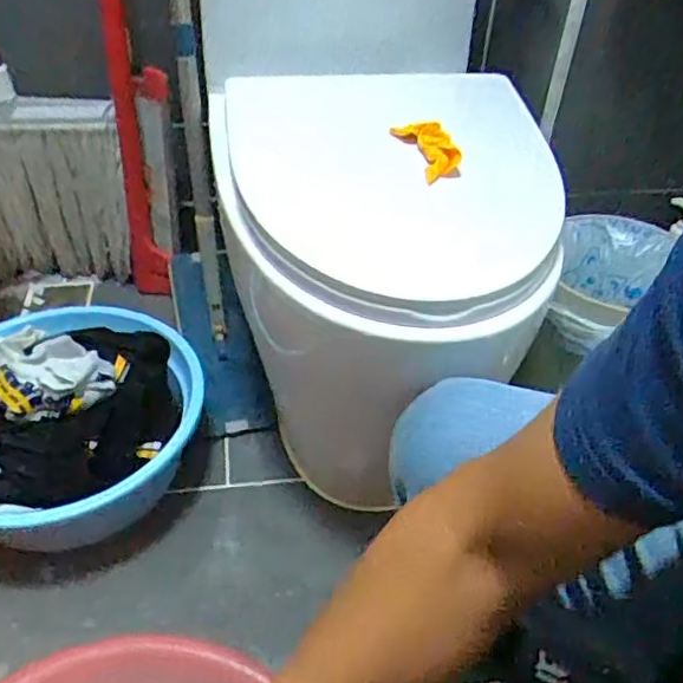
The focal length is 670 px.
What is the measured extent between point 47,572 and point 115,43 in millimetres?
863

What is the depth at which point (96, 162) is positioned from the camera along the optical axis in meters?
1.192

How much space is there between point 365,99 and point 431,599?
754mm

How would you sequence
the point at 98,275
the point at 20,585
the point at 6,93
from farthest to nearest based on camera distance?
the point at 98,275 > the point at 6,93 > the point at 20,585

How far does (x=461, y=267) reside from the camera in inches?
54.90

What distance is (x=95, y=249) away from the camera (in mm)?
1291

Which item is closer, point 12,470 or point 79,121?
point 12,470

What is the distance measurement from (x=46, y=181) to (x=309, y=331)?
0.759 metres

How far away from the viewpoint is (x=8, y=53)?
45.84 inches

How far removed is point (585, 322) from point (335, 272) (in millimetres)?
568

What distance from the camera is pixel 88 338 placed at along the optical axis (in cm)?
94.9

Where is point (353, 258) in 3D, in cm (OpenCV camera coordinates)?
(2.4, -16.2, 129.7)

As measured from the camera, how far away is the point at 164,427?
2.885 feet

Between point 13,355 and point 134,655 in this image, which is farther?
point 13,355

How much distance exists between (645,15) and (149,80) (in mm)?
761

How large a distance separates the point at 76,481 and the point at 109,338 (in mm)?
249

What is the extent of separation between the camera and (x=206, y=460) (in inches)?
39.26

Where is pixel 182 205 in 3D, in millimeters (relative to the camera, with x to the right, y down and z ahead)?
(-296, -254, 1239)

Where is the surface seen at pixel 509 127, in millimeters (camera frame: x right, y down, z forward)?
(280, -357, 1109)

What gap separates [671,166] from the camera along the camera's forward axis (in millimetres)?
1049

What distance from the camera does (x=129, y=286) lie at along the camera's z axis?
1.340 metres

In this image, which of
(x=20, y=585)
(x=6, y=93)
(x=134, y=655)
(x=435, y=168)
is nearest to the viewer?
(x=134, y=655)

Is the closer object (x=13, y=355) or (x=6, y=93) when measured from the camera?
(x=13, y=355)
